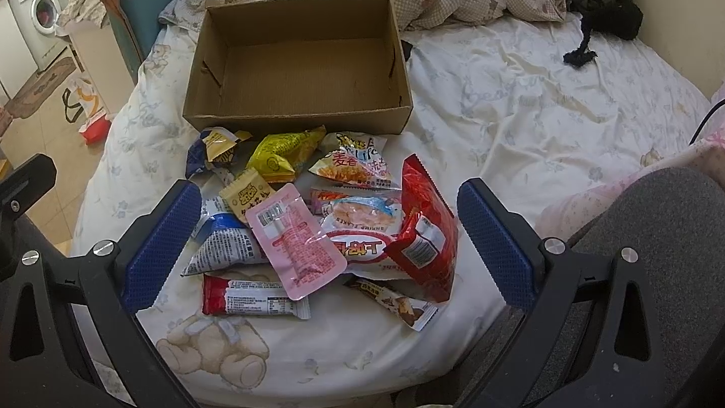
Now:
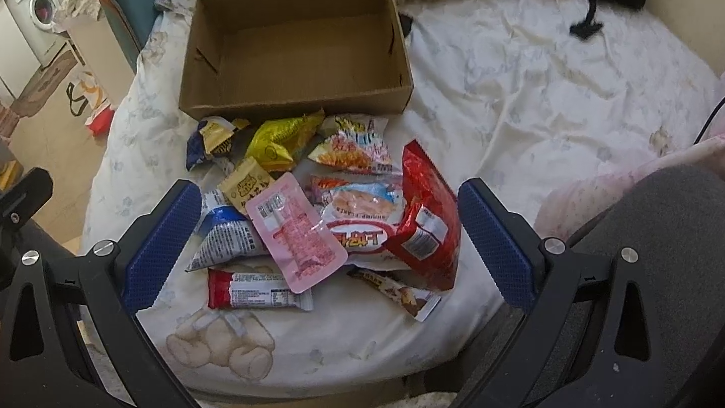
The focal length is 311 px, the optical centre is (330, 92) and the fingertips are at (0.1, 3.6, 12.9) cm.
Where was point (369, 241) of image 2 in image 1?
[368, 251]
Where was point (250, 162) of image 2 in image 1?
[251, 173]
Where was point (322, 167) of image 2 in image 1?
[322, 180]
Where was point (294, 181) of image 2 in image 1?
[295, 191]
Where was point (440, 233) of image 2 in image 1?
[439, 242]
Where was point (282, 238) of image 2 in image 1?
[282, 246]
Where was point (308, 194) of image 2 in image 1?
[308, 205]
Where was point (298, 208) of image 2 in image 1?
[299, 217]
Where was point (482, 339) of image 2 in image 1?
[478, 351]
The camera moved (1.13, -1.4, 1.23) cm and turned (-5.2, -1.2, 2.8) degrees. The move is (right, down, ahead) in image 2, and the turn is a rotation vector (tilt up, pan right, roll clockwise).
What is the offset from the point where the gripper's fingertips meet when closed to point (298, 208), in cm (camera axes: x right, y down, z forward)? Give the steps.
Same point in image 1: (299, 217)
Lens distortion: too large to triangulate
Depth ≈ 27.2 cm
Right of the camera ≈ -2.9 cm
Down from the camera ≈ 10.6 cm
From the fingertips = (right, down, depth) - fingertips = (-2.9, 10.6, 27.2) - (0.1, 3.6, 12.9) = (-3.0, 7.0, 14.3) cm
Between the fingers? no
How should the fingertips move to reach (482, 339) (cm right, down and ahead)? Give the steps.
Same point in image 1: (478, 351)
Lens distortion: large, but it mostly cancels out here
With the camera's turn undone = (478, 351) rotated by (5.2, 1.2, -2.8) degrees = (487, 302)
Shift in y = 302 - 339 = -37 px
Pixels from centre = 302 - 92 = 210 px
Depth = (focal length * move down - pixels from centre * move ahead) / shift = (311 * (-1.4) - 210 * 1.23) / (-37) = (-435.4 - 258.3) / (-37) = -693.7 / (-37) = 18.7 cm
Right of the camera ≈ 13.7 cm
Down from the camera ≈ 22.2 cm
From the fingertips = (right, down, depth) - fingertips = (13.7, 22.2, 18.7) - (0.1, 3.6, 12.9) = (13.6, 18.6, 5.8) cm
Between the fingers? no
